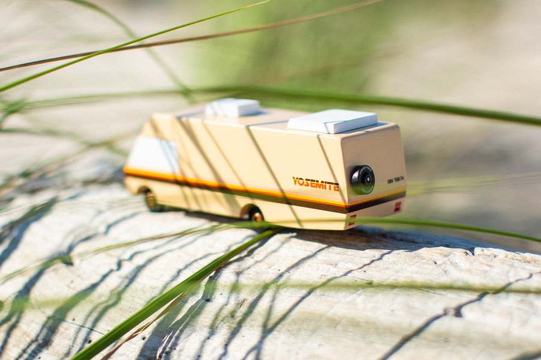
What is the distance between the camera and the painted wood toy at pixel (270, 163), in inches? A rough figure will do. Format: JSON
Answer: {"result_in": 9}
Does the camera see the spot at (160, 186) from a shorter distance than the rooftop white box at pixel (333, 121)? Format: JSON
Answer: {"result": false}
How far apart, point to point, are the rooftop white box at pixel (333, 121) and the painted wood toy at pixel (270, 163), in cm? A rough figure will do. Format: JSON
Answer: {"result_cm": 2}
